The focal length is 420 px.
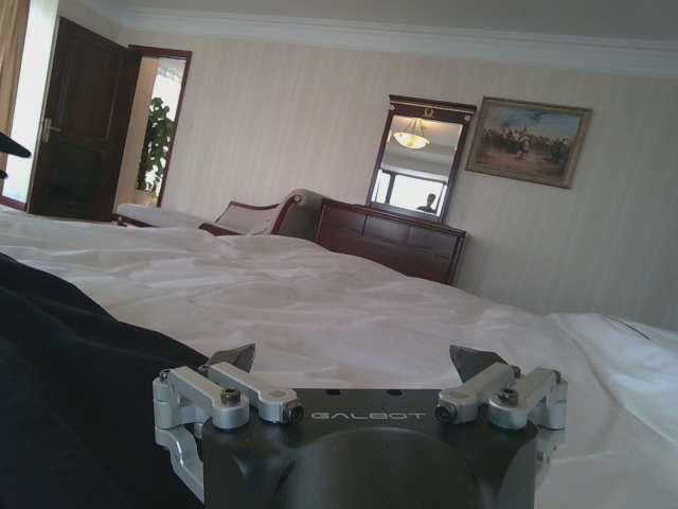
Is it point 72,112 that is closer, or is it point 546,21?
point 546,21

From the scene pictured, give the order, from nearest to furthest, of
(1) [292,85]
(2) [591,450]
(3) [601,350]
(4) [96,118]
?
(2) [591,450] → (3) [601,350] → (1) [292,85] → (4) [96,118]

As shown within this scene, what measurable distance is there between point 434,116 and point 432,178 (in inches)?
20.39

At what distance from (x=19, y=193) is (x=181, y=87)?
194.8 centimetres

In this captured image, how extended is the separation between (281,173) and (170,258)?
3.29 m

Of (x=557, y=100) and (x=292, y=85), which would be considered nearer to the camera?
(x=557, y=100)

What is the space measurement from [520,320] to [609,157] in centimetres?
268.8

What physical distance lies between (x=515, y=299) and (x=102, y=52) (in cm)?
474.4

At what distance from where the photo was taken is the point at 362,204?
146.34 inches

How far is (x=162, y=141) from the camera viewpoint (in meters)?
4.95

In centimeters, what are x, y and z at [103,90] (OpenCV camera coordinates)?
(-249.8, -182.2, 444.2)

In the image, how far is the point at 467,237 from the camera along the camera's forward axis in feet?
11.14

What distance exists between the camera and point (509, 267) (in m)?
3.29

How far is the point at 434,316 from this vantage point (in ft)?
2.89

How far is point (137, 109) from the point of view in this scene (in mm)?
4837

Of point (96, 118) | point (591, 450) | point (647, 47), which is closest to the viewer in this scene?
point (591, 450)

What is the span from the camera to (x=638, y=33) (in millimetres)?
2816

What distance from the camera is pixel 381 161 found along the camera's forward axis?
3.61m

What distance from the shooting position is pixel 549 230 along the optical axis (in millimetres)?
3181

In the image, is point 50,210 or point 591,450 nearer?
point 591,450

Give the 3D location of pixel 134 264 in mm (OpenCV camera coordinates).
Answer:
(-360, 10, 743)

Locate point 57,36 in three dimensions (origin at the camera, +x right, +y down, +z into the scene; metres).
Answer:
(-2.665, -2.146, 3.955)

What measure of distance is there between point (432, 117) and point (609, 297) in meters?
1.95
